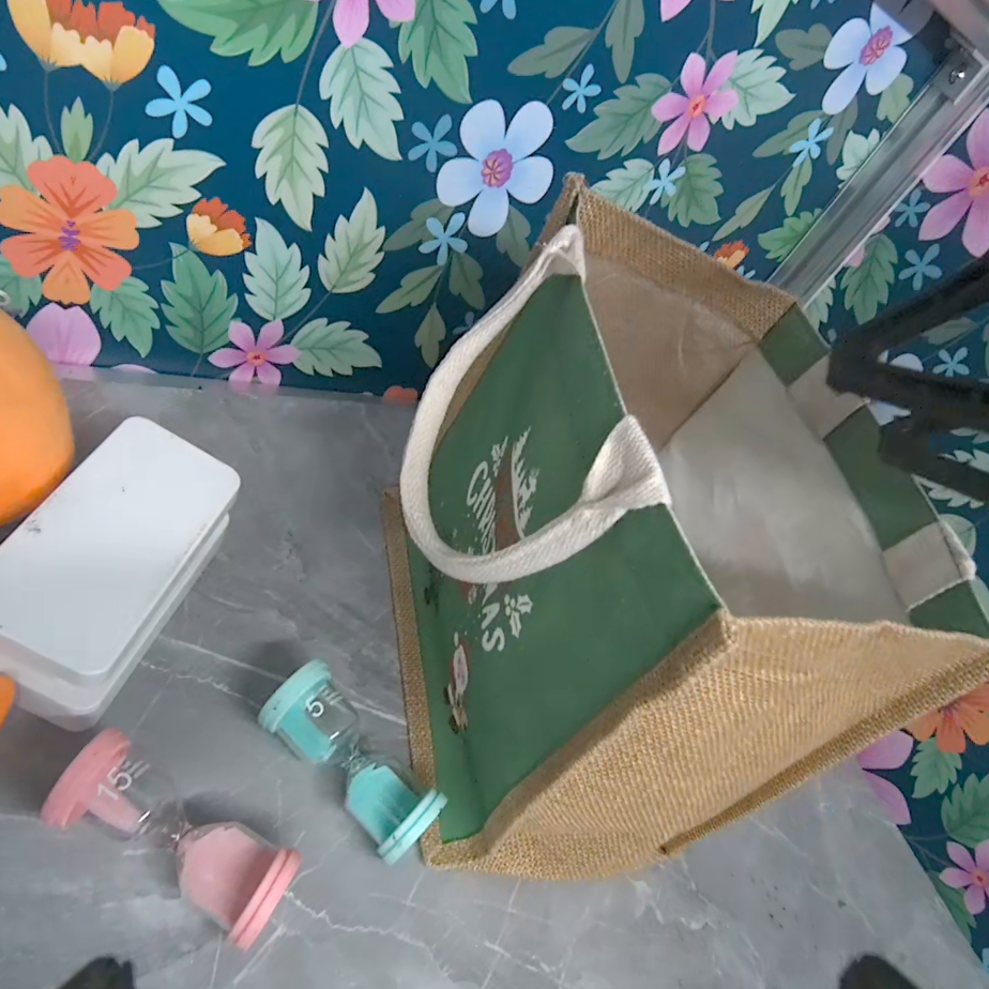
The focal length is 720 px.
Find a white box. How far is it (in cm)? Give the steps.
Pixel: (66, 605)
Edge pixels: (13, 677), (178, 438)
Apparent span = sqrt((178 - 13)**2 + (677 - 438)**2) = 290 px
True span ~ 13.8 cm
Distance from the camera = focal length * true span / apparent span = 720 * 13.8 / 290 = 34.3 cm
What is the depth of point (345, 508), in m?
0.495
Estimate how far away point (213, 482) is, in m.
0.384
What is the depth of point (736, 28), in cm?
45.9
